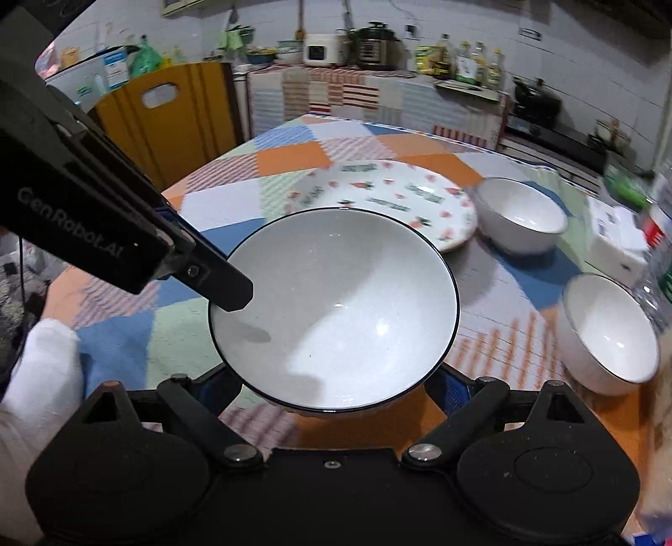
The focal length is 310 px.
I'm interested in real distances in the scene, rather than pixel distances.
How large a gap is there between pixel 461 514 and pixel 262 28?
2.416 metres

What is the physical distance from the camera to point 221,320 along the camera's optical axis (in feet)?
0.445

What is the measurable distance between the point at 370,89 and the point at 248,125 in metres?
0.820

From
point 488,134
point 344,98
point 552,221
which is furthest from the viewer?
point 344,98

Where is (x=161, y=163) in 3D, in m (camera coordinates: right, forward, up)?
(-0.398, 0.614, 0.301)

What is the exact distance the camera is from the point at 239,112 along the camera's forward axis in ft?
2.324

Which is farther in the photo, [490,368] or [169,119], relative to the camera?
[169,119]

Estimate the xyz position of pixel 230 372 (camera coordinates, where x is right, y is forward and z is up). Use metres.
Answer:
(-0.040, 0.117, -0.032)

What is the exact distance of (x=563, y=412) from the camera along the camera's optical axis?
0.227 feet

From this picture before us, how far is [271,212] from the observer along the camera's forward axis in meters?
0.398

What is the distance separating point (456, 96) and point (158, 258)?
1.389m

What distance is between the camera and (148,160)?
1.899ft

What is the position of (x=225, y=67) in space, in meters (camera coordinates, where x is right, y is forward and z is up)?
(-0.271, 0.620, 0.577)

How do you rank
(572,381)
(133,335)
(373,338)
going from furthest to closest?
1. (133,335)
2. (572,381)
3. (373,338)

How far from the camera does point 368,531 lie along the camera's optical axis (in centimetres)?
3.9

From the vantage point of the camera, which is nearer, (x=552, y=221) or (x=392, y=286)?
(x=392, y=286)

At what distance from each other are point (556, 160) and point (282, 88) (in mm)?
1390

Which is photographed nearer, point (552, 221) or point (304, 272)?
point (304, 272)

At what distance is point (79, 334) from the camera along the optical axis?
0.259 m

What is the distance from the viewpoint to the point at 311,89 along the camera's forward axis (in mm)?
1344

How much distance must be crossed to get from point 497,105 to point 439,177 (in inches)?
40.72

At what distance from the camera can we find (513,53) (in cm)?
104.4

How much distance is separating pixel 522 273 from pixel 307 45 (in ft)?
5.586
